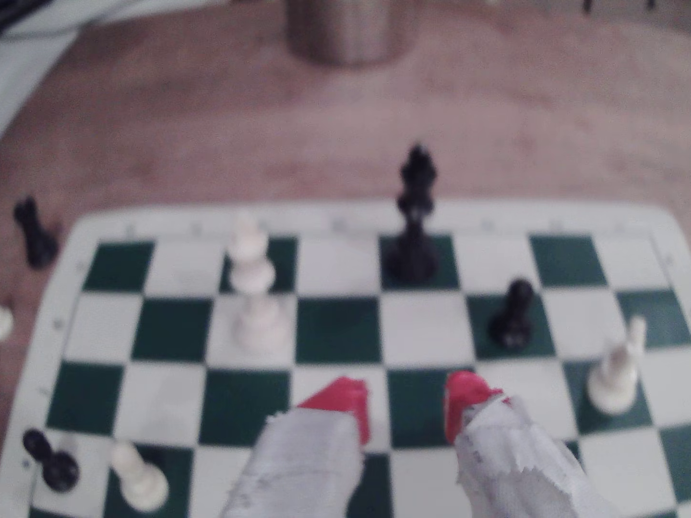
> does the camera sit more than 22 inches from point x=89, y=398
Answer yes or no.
no
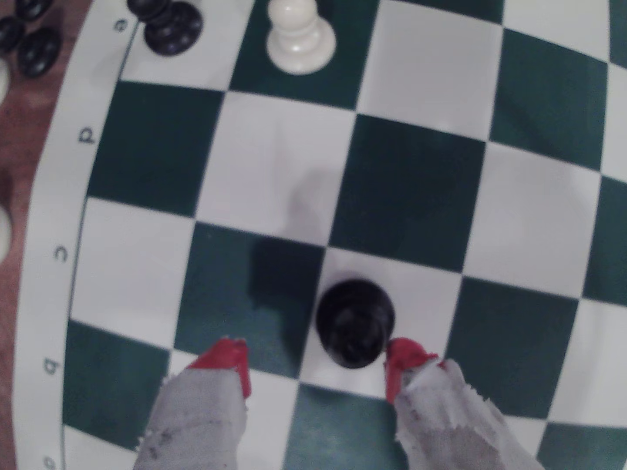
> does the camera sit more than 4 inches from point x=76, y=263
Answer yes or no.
yes
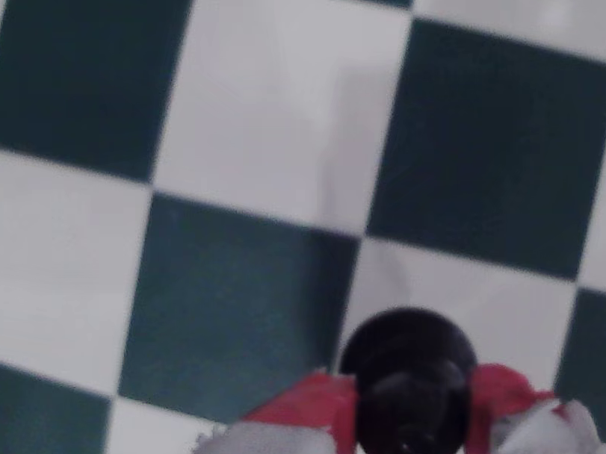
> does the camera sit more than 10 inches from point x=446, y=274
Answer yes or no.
no
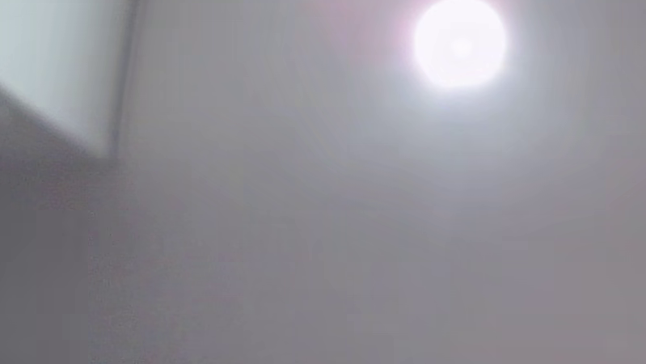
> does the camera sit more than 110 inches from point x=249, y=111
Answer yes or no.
no
